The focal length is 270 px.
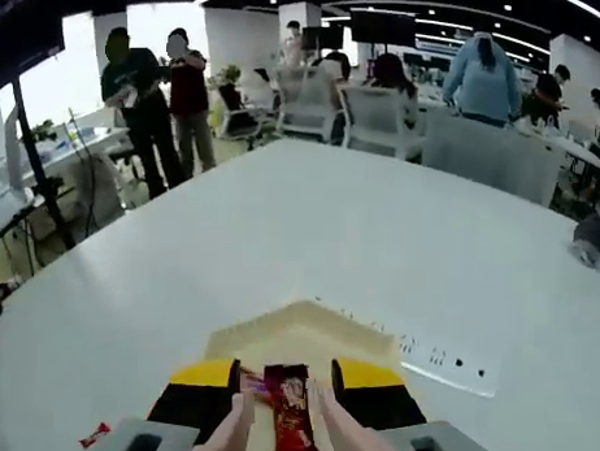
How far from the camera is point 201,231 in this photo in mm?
590

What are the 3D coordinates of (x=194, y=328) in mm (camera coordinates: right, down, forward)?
(-148, 145, 349)

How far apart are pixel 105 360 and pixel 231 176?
0.689 meters

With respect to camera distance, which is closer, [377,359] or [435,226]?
[377,359]

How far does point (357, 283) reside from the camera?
0.370 meters

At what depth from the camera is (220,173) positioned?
94.3cm

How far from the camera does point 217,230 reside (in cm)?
58.0

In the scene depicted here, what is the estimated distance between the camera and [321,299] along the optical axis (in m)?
0.358

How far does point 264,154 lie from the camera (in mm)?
1024

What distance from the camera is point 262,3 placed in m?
4.051

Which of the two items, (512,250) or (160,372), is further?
(512,250)

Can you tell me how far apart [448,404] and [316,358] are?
155 millimetres

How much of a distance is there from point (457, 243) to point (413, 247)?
7.7cm

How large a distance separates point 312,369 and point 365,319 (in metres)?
0.092

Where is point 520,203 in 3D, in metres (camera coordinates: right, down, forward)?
(0.462, -0.049, 0.440)

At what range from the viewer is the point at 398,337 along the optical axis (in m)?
0.282

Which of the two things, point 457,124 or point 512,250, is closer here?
point 512,250
